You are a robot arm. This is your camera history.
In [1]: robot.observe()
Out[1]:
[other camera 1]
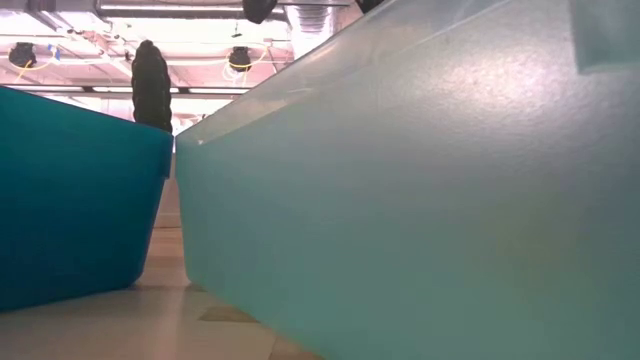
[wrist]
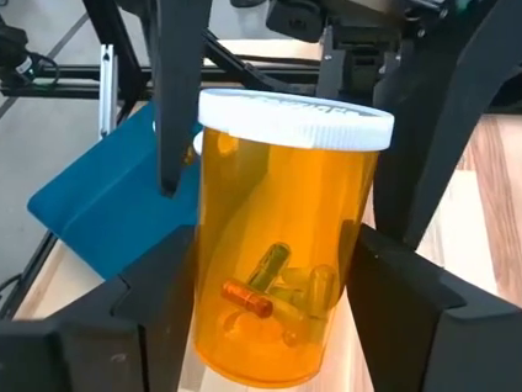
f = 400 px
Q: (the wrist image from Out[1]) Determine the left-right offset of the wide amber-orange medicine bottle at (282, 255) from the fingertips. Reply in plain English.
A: 2 mm to the right or so.
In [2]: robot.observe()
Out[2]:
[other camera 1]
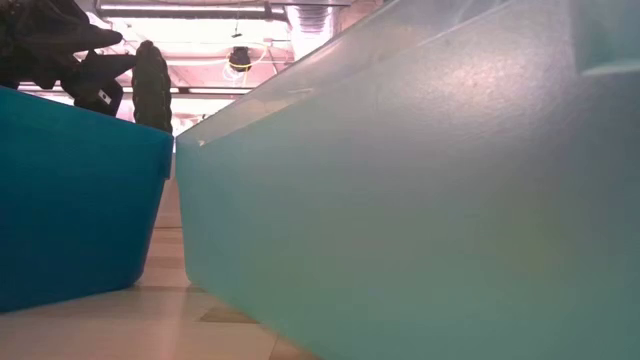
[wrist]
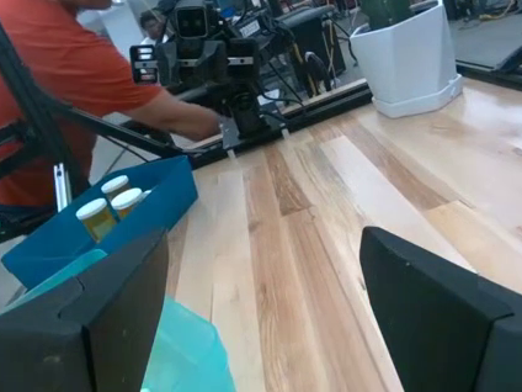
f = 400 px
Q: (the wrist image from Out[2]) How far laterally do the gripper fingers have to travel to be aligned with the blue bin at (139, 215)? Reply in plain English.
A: My estimate is 123 mm to the left.
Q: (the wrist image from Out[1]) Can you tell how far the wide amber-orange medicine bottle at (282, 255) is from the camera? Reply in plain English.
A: Approximately 87 mm.
